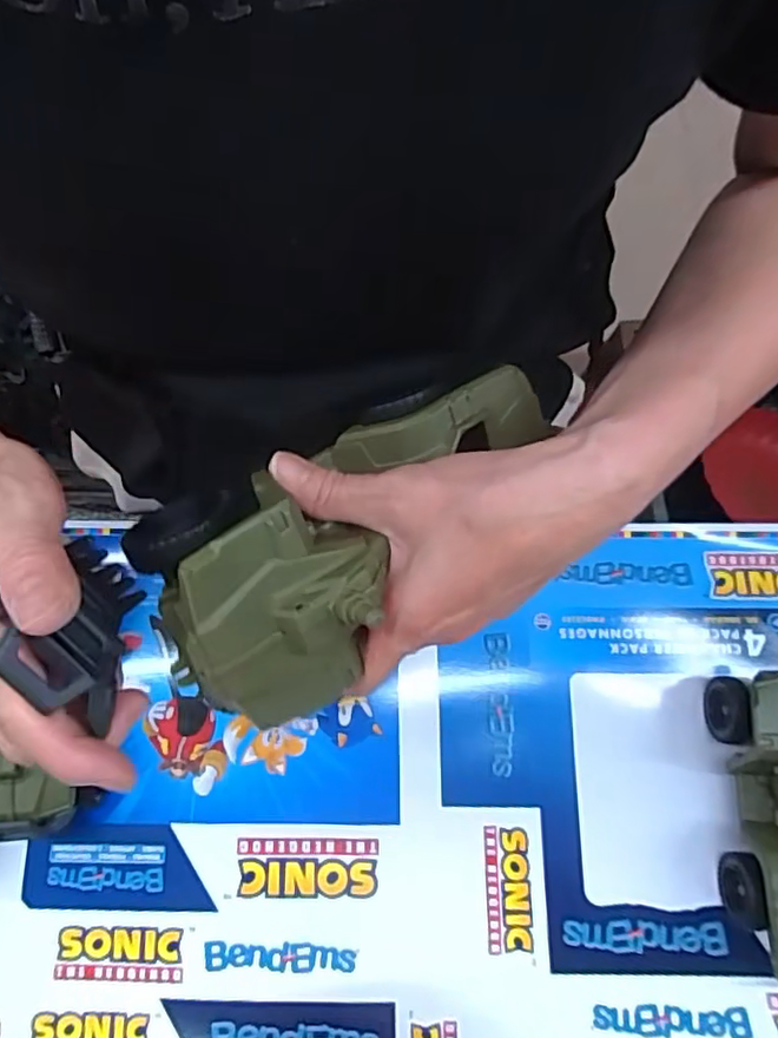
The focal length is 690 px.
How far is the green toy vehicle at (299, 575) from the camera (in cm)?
26.3
